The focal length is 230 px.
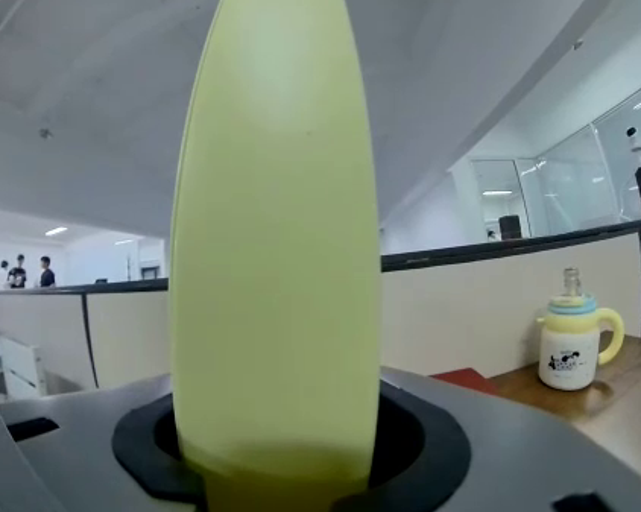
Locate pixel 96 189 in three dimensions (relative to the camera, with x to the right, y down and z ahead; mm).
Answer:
(-3681, -1117, 2642)

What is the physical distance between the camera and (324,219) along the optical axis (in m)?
0.064

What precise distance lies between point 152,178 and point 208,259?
16.406 feet

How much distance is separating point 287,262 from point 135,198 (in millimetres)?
5027

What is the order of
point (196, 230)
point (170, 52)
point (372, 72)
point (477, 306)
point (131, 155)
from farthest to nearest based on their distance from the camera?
point (131, 155)
point (372, 72)
point (170, 52)
point (477, 306)
point (196, 230)

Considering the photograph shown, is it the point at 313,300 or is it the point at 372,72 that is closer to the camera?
the point at 313,300

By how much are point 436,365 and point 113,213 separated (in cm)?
504.1

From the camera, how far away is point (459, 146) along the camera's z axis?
233.2 cm

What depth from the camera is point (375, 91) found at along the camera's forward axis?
9.655ft

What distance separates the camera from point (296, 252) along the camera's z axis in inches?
2.41

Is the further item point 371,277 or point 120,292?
point 120,292

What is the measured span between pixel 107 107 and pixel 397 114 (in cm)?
437.0

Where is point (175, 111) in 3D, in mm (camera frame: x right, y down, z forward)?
(-2019, -2083, 2516)

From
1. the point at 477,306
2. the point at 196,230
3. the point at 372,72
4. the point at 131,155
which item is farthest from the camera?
the point at 131,155

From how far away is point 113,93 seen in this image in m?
1.769

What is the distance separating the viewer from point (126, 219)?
11.661 feet

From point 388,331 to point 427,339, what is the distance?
8.5 cm

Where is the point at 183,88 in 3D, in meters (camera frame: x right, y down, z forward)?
(-1.725, -2.193, 2.219)

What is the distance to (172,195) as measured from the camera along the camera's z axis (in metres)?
4.149

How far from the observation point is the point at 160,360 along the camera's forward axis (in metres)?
0.446

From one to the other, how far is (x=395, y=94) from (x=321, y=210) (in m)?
4.069

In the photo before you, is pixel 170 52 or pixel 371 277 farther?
pixel 170 52

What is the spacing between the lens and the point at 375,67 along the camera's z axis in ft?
8.200
